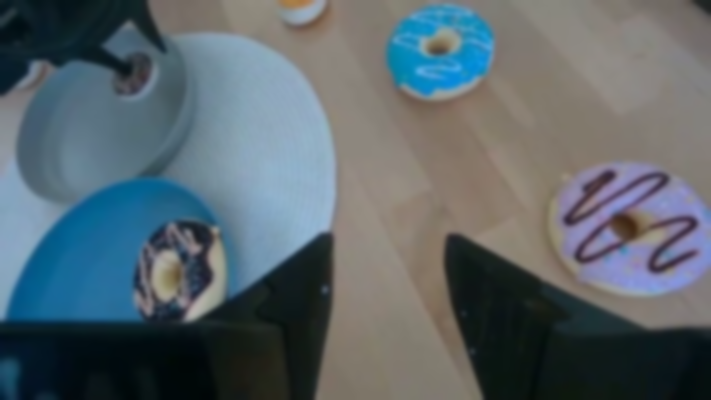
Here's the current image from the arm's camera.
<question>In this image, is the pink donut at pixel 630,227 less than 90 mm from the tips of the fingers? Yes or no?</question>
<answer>No.</answer>
